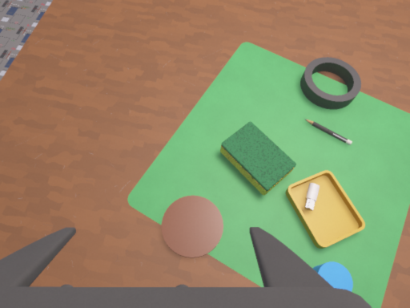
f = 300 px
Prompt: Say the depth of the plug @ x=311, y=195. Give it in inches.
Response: 18 in.

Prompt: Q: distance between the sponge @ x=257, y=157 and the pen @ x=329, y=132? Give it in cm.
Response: 15 cm.

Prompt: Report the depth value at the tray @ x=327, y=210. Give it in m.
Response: 0.46 m.

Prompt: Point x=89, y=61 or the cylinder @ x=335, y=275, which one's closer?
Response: The cylinder @ x=335, y=275.

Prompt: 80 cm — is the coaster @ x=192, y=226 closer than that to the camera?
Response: Yes.

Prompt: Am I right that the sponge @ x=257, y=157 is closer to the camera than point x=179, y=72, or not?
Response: Yes.

